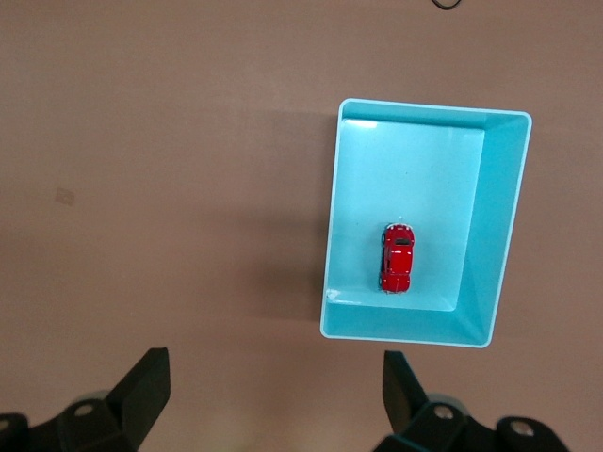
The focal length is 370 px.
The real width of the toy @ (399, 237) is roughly 4.3 cm.
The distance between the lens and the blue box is 56.0 cm.
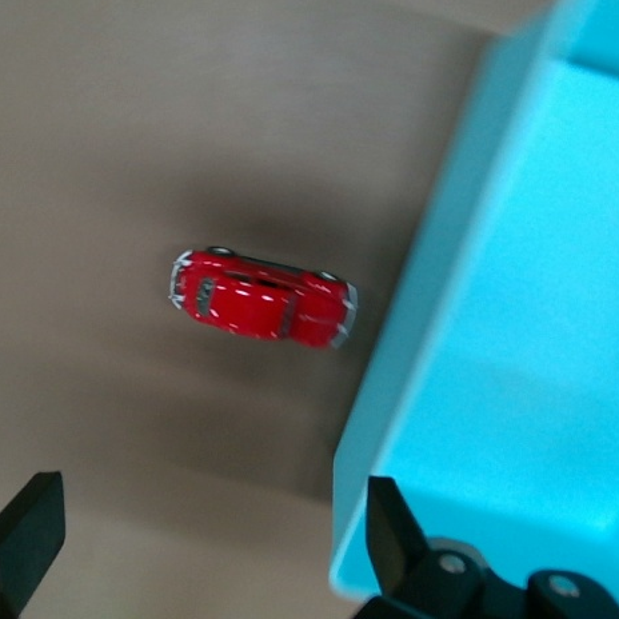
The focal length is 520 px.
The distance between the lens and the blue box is 35.4 cm.
